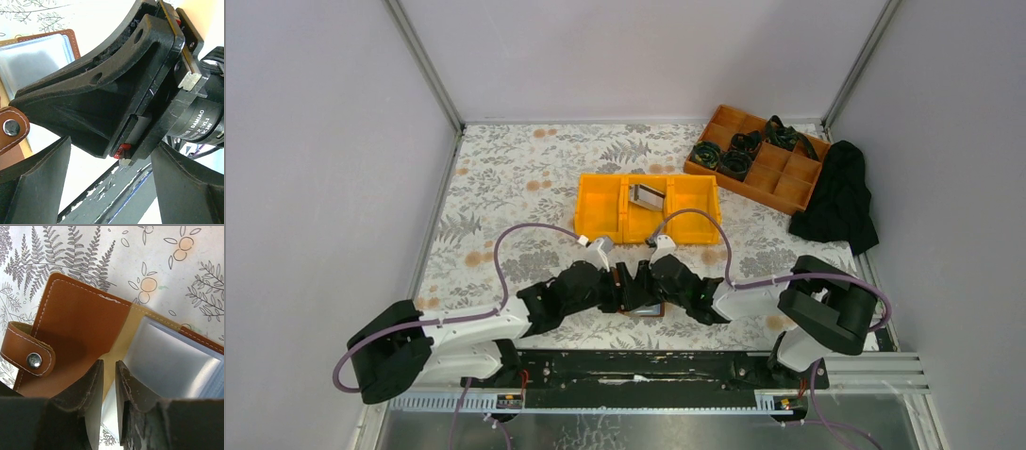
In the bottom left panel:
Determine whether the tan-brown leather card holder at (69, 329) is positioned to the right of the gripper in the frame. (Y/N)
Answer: N.
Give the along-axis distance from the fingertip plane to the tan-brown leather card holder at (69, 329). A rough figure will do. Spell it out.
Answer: One centimetre.
